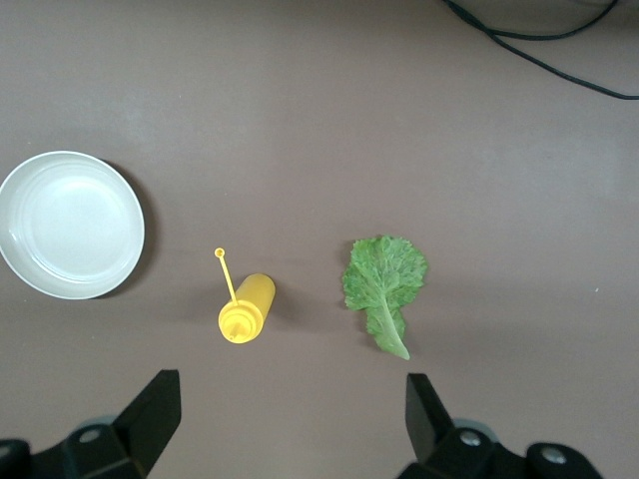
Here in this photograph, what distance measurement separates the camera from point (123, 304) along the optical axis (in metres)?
0.551

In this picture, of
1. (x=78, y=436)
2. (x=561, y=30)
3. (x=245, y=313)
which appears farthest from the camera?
(x=561, y=30)

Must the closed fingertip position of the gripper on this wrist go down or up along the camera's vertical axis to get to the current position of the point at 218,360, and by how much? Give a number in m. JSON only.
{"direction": "down", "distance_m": 0.115}

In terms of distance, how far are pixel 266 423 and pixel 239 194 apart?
1.127ft

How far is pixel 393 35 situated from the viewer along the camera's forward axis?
1.669 feet

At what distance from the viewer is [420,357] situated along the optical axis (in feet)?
1.863

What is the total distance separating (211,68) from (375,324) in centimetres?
41.2

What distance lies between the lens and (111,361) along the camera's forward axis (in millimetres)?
562

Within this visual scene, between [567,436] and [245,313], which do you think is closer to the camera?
[245,313]

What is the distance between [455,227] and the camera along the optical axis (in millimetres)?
543

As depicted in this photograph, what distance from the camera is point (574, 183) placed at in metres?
0.537

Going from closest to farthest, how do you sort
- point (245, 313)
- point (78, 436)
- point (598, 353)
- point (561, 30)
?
1. point (78, 436)
2. point (245, 313)
3. point (561, 30)
4. point (598, 353)

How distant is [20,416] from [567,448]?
0.727 m

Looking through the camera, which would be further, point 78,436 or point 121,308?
point 121,308

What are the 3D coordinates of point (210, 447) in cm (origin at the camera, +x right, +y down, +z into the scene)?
(-17.0, 31.3, 58.2)

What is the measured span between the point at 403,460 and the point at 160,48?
27.08 inches

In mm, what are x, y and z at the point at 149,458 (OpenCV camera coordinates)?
(-55, 70, 123)

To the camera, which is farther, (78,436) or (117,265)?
(117,265)

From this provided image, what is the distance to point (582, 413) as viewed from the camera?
0.583 m

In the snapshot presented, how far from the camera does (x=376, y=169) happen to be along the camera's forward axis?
1.742ft

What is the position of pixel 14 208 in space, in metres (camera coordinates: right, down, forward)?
(-0.415, -0.045, 0.516)

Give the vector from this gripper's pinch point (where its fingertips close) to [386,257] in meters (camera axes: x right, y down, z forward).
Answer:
(0.100, -0.037, 0.367)

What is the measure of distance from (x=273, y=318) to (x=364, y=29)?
1.361 feet

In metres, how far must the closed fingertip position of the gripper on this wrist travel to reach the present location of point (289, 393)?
0.443

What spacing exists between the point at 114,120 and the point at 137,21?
13.2 centimetres

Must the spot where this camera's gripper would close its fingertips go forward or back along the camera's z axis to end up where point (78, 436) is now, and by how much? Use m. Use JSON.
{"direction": "back", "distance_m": 0.059}

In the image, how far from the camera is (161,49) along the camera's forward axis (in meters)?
0.506
